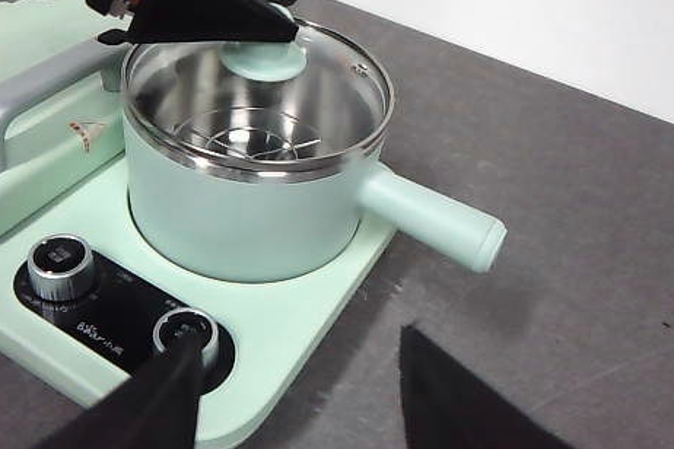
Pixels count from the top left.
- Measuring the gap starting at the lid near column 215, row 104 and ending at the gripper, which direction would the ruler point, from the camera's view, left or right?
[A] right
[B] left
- A
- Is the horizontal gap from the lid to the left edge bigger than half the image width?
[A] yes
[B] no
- B
